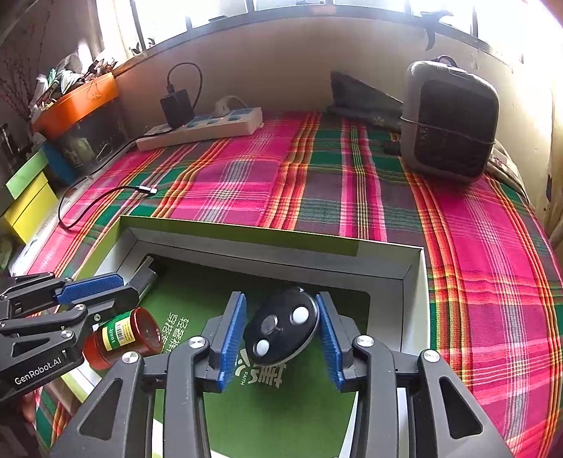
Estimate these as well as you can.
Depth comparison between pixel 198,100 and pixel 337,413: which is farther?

pixel 198,100

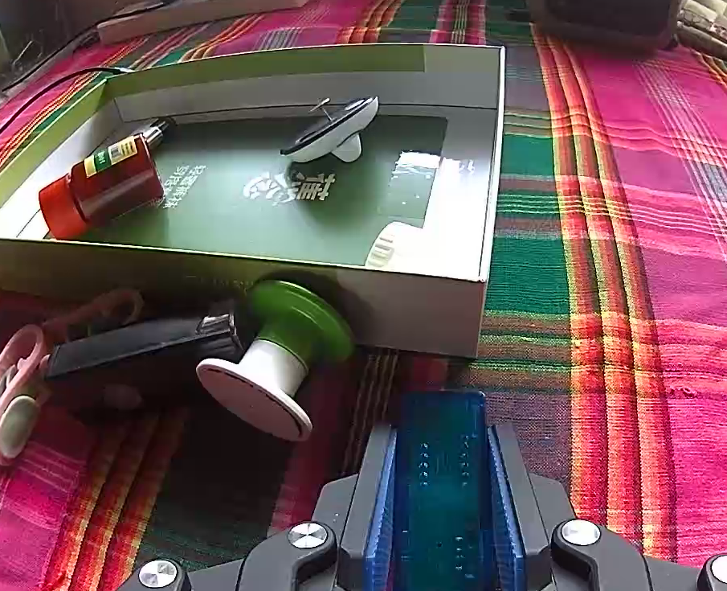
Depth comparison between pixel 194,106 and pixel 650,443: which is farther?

pixel 194,106

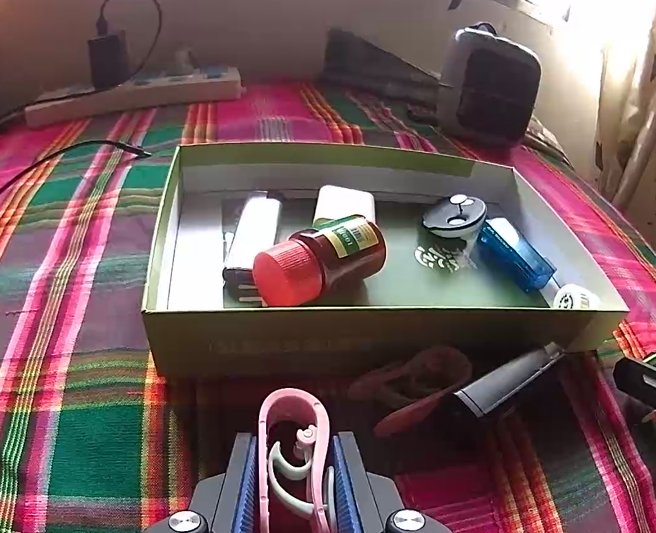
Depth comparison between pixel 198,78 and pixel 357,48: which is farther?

pixel 357,48

